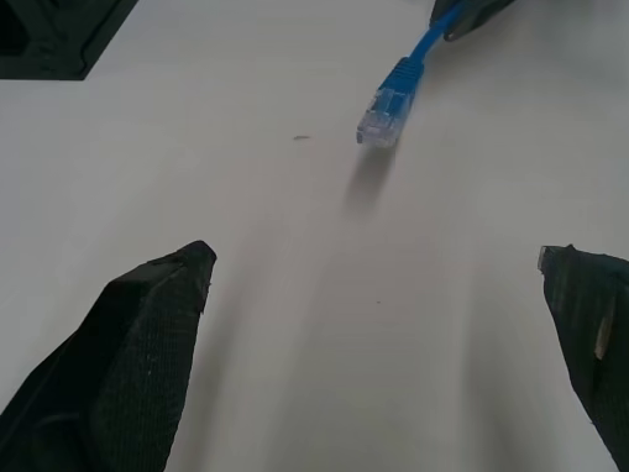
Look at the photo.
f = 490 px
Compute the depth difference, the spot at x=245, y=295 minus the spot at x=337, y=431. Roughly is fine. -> Just about 1 inch.
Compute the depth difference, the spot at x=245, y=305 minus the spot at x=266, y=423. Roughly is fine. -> Just about 1 inch.
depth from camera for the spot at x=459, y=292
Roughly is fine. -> Around 6 inches.
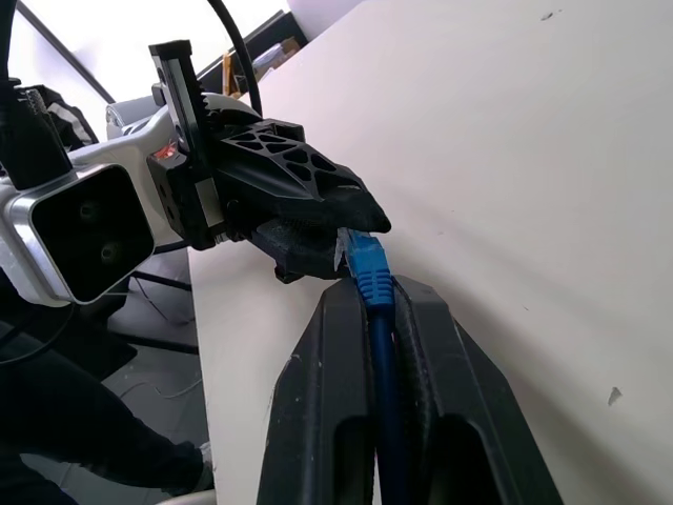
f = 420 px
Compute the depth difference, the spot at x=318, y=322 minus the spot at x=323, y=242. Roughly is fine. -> Just about -2 inches.
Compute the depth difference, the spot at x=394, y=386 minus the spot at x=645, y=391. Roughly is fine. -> Just about -2 inches.
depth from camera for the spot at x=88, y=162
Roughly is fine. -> Around 7 inches.
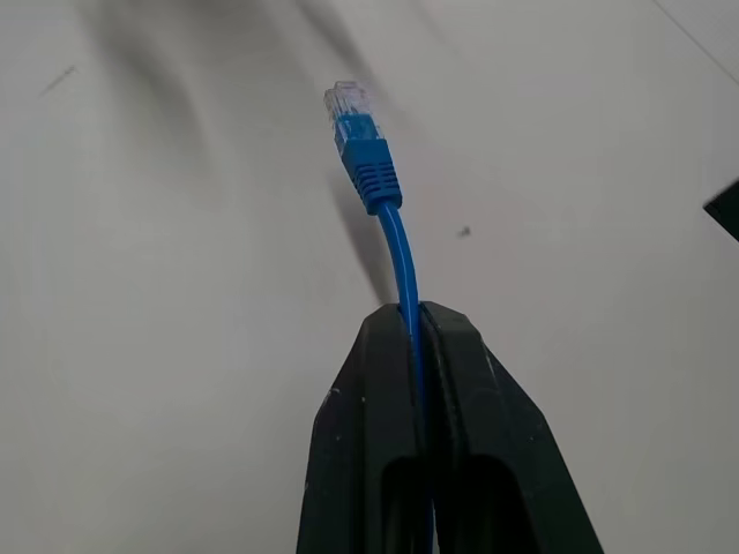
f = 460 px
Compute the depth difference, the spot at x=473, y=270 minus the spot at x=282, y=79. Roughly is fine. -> Just about -1 inch.
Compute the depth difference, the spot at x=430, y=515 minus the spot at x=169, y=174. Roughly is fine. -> Just about -3 inches.
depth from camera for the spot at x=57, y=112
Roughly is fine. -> Around 6 inches.
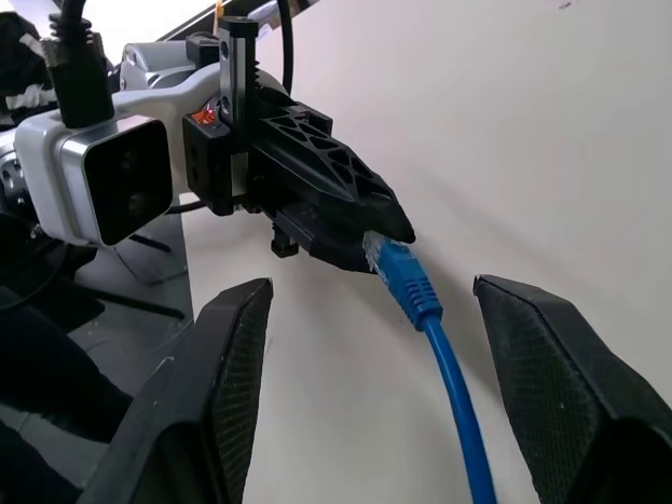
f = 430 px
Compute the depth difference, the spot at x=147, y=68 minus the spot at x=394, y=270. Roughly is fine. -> Just about 3 inches.
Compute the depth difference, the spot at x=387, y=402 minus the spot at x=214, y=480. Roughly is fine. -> Just about 5 inches.
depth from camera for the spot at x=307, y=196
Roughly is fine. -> Around 6 inches.
